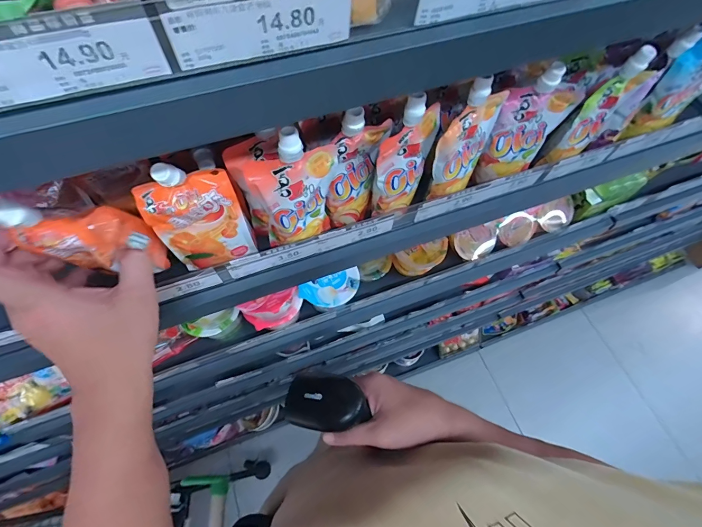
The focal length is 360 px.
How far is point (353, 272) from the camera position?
62.7cm

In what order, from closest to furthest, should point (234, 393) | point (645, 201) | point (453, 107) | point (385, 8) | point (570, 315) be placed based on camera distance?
1. point (385, 8)
2. point (453, 107)
3. point (645, 201)
4. point (234, 393)
5. point (570, 315)

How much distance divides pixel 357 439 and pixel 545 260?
75.8 cm

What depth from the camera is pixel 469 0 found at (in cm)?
22.9

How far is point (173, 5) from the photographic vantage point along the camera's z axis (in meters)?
0.172

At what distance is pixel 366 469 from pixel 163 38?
1.371 feet

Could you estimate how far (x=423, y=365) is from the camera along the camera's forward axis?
1.619 m

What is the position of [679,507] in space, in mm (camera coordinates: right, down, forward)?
(227, 168, 248)

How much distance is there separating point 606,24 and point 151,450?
0.575 metres

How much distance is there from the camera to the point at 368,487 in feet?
1.183

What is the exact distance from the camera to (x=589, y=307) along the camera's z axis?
179.1 cm

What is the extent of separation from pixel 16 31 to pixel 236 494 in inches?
64.51

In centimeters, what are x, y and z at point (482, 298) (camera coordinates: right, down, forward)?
(38.9, 10.4, 106.0)

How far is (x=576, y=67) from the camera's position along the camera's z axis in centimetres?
41.8

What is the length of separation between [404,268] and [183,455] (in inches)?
49.73

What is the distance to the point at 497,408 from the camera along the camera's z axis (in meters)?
1.789

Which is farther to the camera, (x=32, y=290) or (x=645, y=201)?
(x=645, y=201)

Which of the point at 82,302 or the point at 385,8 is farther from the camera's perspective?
the point at 82,302

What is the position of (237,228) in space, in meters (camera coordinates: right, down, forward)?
(-0.115, -0.036, 0.365)

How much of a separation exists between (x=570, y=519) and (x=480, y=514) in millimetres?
62

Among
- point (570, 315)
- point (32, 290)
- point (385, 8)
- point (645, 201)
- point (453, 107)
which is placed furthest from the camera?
point (570, 315)

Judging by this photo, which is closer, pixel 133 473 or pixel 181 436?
pixel 133 473

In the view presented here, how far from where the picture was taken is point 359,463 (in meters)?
0.416
